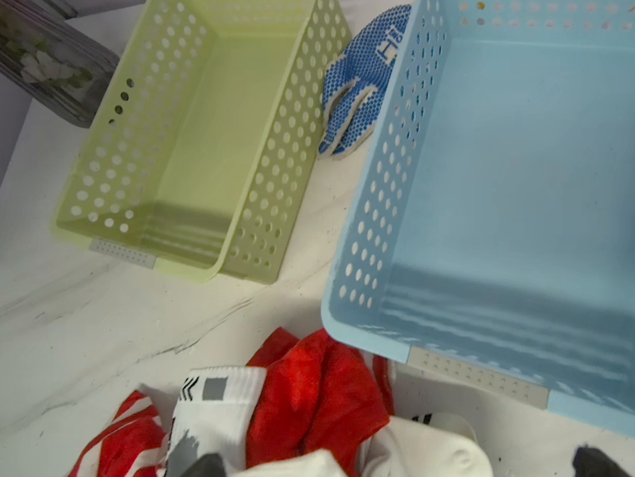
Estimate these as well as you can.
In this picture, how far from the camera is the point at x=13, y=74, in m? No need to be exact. 0.50 metres.
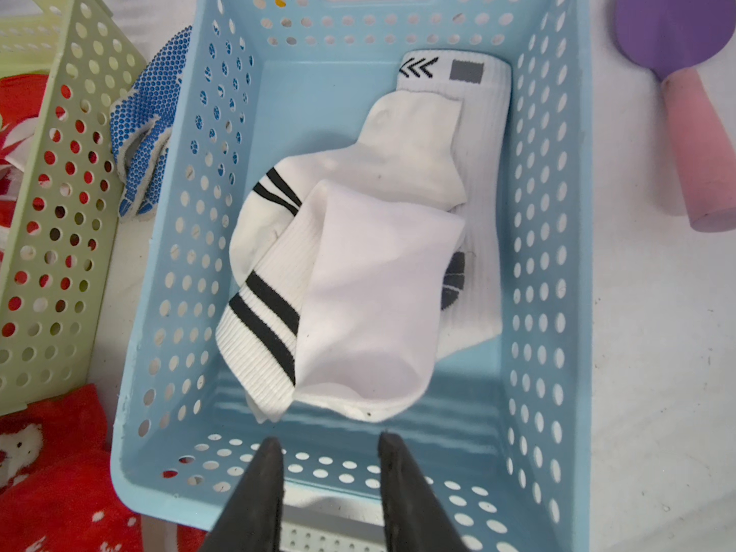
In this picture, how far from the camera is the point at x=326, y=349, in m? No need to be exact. 0.19 metres.
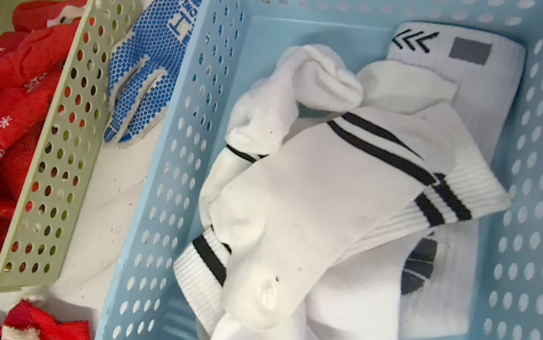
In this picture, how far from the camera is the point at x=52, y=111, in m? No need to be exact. 0.26 metres.
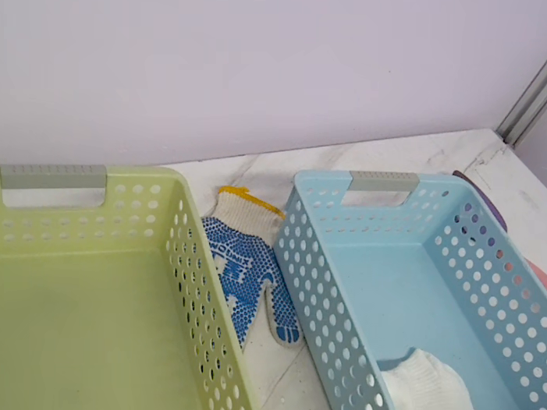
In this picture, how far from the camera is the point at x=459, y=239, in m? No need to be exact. 0.57 metres.
